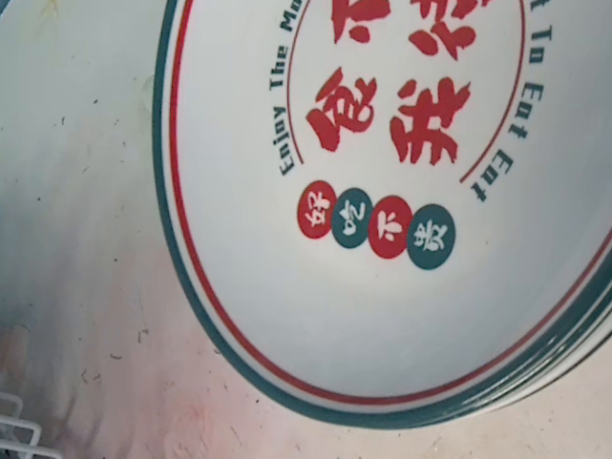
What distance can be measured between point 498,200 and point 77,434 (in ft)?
0.988

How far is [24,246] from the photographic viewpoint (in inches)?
18.09

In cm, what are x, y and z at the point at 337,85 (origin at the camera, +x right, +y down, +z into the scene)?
(1.2, -4.3, 22.1)

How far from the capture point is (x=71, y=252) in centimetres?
41.9

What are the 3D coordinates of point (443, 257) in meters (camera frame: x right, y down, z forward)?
(0.039, 0.008, 0.182)

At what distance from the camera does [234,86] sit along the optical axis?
254mm

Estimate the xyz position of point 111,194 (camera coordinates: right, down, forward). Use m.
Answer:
(-0.094, -0.016, 0.394)

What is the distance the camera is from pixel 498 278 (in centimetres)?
16.2

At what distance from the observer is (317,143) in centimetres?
22.6

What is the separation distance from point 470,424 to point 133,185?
231mm

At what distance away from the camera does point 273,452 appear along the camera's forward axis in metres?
0.281

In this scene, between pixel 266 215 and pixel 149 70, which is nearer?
pixel 266 215

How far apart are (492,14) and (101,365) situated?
0.284m

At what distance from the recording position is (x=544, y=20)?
0.534ft

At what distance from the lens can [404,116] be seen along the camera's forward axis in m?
0.198

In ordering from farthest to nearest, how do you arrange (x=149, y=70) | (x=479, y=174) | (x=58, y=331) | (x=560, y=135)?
1. (x=58, y=331)
2. (x=149, y=70)
3. (x=479, y=174)
4. (x=560, y=135)

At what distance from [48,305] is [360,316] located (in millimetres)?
280

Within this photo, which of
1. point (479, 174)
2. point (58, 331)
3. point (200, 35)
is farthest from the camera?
point (58, 331)

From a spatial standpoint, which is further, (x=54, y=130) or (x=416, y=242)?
(x=54, y=130)

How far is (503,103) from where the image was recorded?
0.561 feet

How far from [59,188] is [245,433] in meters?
0.205

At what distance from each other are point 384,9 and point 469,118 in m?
0.049

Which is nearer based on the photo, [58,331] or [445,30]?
[445,30]
